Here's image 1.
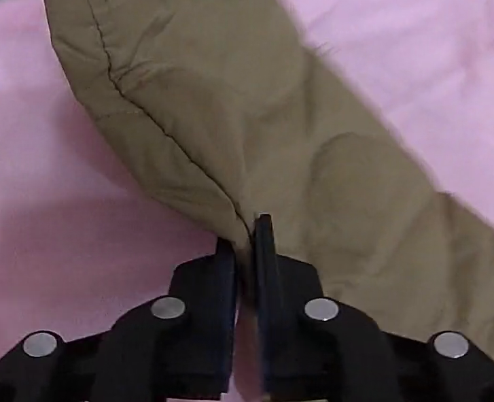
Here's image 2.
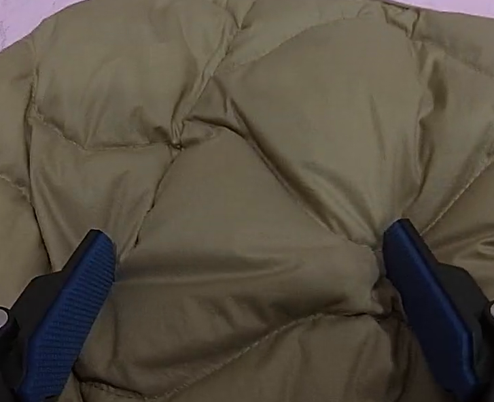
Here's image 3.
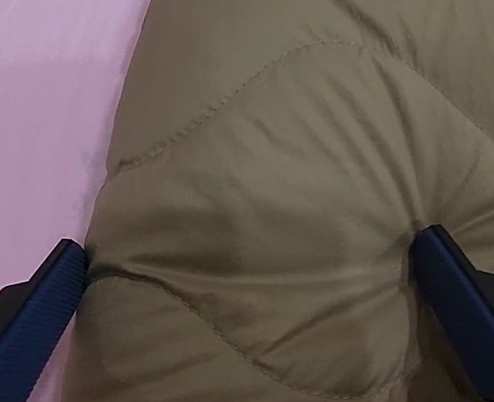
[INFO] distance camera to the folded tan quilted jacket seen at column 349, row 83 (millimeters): 110
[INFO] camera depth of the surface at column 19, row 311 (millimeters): 80
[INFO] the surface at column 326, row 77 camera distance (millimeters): 111
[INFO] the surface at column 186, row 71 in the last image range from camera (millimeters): 122
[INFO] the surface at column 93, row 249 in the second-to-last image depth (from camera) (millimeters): 100
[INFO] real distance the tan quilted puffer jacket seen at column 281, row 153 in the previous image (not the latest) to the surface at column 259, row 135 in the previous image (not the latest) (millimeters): 10
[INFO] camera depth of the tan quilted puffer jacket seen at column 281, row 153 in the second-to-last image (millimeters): 120
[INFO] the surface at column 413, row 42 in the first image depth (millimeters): 201
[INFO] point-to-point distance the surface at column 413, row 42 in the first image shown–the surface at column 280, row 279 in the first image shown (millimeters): 168
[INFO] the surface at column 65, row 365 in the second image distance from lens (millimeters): 80
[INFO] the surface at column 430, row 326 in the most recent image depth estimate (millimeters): 101
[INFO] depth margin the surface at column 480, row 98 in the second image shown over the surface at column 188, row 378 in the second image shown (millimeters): 27
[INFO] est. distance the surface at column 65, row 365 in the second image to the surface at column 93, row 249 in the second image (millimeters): 31
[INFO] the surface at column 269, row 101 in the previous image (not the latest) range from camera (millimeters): 128
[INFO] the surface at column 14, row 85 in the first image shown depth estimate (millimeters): 119
